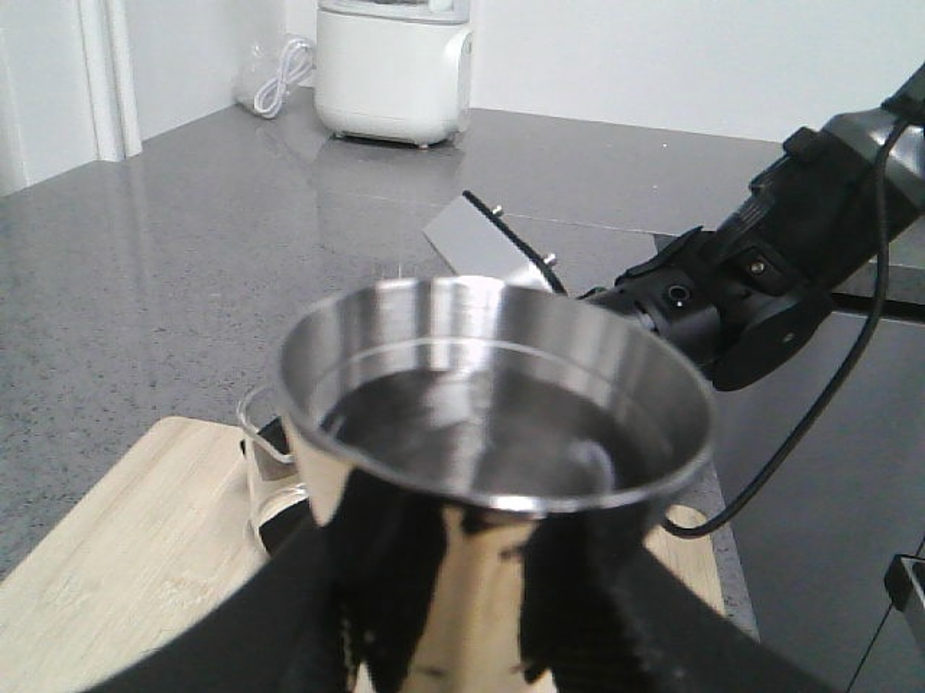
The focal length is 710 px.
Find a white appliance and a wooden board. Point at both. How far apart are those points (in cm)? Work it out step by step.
White appliance: pixel (393, 58), depth: about 92.1 cm
Wooden board: pixel (155, 547), depth: about 29.3 cm
Gap across the image: about 43.0 cm
Depth gap = 92.1 - 29.3 = 62.8 cm
Total distance = sqrt(gap across the image^2 + depth gap^2) = sqrt(43.0^2 + 62.8^2) = 76.1 cm
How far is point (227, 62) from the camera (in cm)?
107.3
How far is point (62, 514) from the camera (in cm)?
32.6
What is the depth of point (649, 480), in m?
0.100
